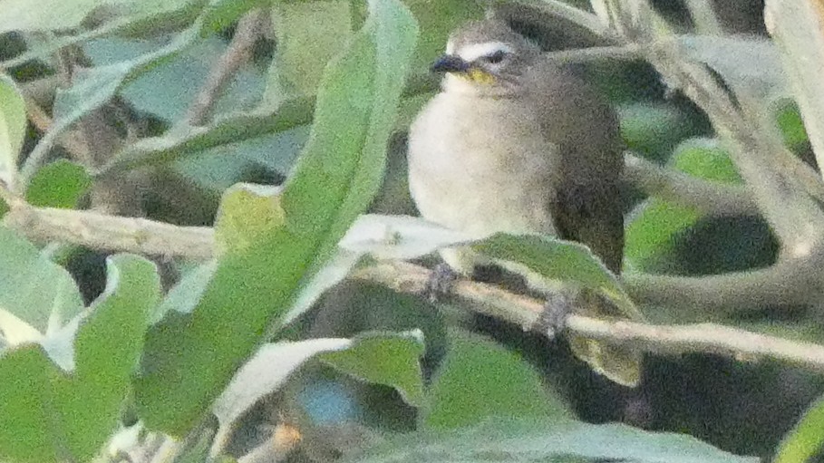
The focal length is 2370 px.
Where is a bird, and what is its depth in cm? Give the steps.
Position in the image: (518, 159)
Opposite edges: (453, 32), (636, 383)
Size in pixels = sqrt((636 - 453)^2 + (383 - 32)^2) = 396 px
Physical size ≈ 14.8 cm
Distance from the camera = focal length * physical size / size in pixels = 2370 * 14.8 / 396 = 88.6 cm
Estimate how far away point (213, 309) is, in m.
0.525
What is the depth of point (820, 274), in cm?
72.4
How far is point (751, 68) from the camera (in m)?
0.632
